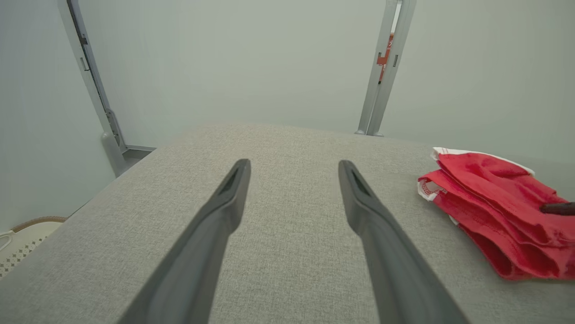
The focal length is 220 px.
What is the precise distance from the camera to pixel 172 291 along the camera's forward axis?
0.052 meters

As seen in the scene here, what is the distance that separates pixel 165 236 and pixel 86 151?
611mm

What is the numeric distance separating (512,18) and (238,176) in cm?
88.7

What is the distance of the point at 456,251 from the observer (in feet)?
0.734

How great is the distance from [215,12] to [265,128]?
45.5 cm

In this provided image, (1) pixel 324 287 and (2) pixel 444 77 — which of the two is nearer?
(1) pixel 324 287

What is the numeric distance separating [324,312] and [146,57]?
91.4 cm

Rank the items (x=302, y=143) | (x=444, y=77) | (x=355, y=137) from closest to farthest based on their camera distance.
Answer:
(x=302, y=143) < (x=355, y=137) < (x=444, y=77)

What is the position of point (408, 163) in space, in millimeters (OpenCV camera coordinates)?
(205, 14, 364)

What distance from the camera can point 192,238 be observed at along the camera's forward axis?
0.209 feet

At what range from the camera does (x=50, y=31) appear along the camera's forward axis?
1.589 feet

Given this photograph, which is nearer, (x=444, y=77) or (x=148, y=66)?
(x=444, y=77)

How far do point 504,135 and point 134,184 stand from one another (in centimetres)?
106.6

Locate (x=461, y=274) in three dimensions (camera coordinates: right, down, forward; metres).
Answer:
(0.170, 0.116, 0.204)

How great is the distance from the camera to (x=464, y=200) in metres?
0.221

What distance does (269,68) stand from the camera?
2.385ft

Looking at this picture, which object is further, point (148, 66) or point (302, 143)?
point (148, 66)

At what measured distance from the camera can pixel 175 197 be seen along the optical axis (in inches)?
11.12

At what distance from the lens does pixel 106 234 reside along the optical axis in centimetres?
23.6

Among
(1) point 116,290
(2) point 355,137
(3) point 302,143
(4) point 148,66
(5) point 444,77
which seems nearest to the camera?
(1) point 116,290

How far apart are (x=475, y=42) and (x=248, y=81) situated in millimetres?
703

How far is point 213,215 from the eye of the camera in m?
0.072

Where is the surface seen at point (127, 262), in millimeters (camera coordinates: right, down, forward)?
(-158, 106, 210)
